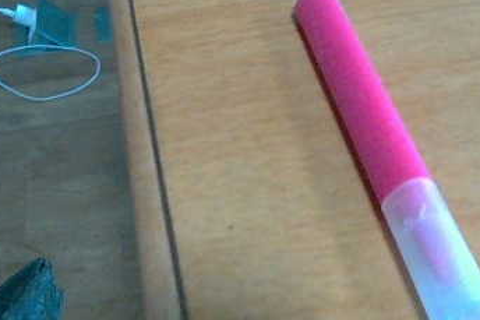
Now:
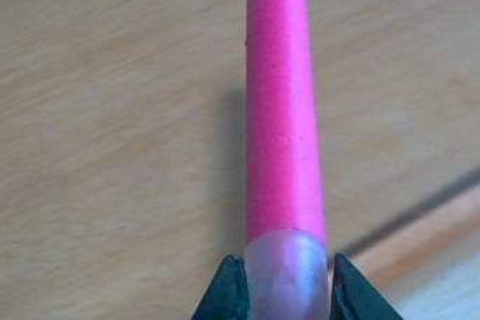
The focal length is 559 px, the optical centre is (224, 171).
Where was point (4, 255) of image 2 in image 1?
[239, 191]
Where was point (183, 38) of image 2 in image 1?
[460, 2]
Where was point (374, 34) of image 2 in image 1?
out of view
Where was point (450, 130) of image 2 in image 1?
out of view
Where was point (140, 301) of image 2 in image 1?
[408, 296]
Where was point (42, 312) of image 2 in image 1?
[282, 272]
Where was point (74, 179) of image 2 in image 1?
[327, 127]
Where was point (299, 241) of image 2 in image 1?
moved
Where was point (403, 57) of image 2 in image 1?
out of view
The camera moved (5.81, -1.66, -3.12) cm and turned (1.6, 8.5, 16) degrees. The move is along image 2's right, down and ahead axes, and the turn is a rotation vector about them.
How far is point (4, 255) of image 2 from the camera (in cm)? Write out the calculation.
Same point in image 1: (239, 191)
Lens distortion: small
Without the rotation = (239, 191) rotated by (-1.6, -8.5, -16) degrees = (164, 213)
Parallax in x = 164 - 4 = 160 px
Pixels from centre = 164 - 224 = -60 px
Depth = (focal length * move right - pixels from centre * move ahead) / parallax = (559 * 5.81 - (-60) * (-3.12)) / 160 = (3247.79 - 187.2) / 160 = 3060.59 / 160 = 19.1 cm
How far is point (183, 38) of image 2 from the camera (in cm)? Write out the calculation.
Same point in image 1: (460, 2)
Lens distortion: small
Without the rotation = (460, 2) rotated by (-1.6, -8.5, -16) degrees = (317, -19)
Parallax in x = 317 - 183 = 134 px
Pixels from centre = 317 - 224 = 93 px
Depth = (focal length * move right - pixels from centre * move ahead) / parallax = (559 * 5.81 - 93 * (-3.12)) / 134 = (3247.79 - (-290.16)) / 134 = 3537.95 / 134 = 26.4 cm
